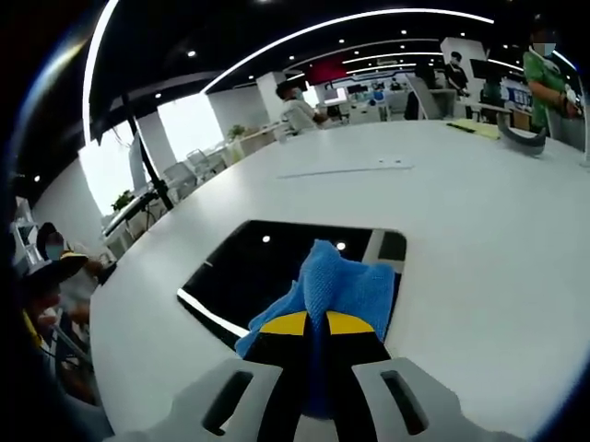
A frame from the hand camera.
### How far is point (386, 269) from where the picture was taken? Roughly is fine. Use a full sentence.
From where the picture was taken, point (386, 269) is about 12 centimeters away.

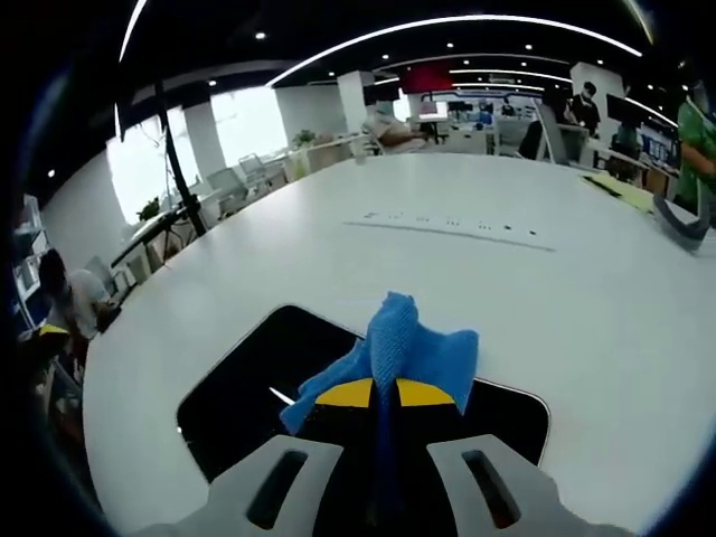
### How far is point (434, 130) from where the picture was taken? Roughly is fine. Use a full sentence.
From where the picture was taken, point (434, 130) is about 242 centimeters away.

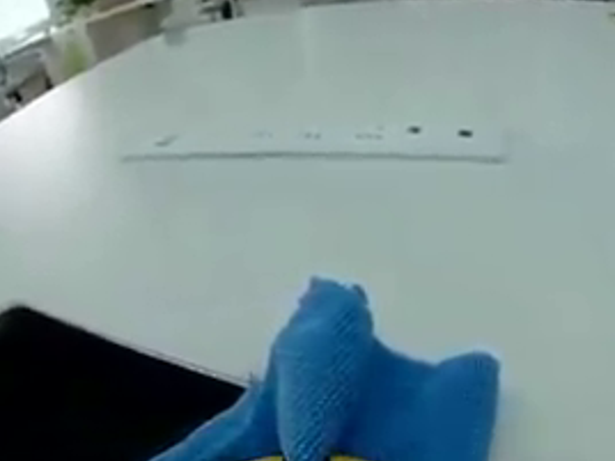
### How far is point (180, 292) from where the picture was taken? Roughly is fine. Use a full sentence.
From where the picture was taken, point (180, 292) is about 22 centimeters away.

